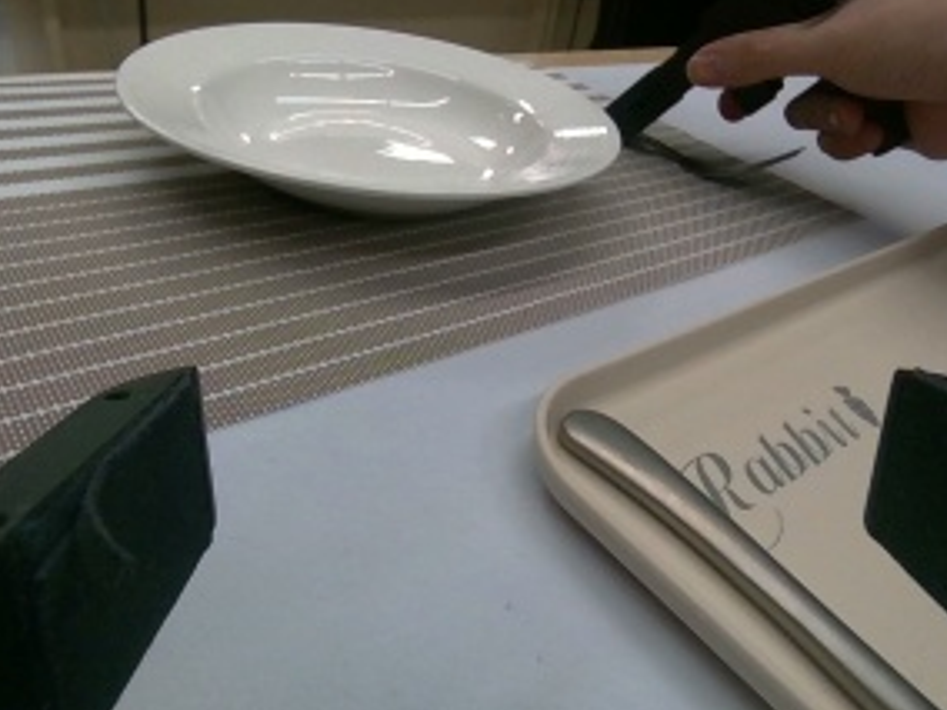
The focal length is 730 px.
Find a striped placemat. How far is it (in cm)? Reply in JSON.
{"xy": [15, 261], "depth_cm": 23.4}
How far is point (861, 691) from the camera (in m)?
0.148
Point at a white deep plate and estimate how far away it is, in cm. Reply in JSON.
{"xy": [381, 121], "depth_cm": 36.3}
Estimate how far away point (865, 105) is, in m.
0.343
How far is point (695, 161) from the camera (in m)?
0.417
